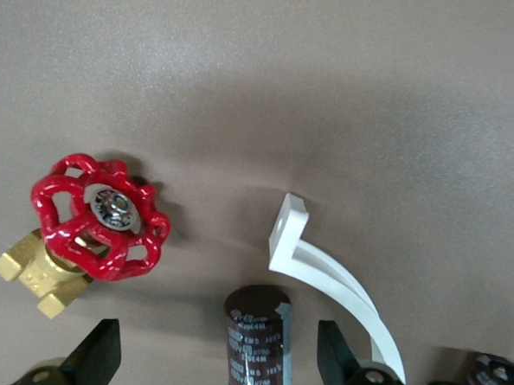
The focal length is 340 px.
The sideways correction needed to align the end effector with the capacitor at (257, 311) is 1.8cm right.
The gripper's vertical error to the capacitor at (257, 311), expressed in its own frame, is 2.2cm up.
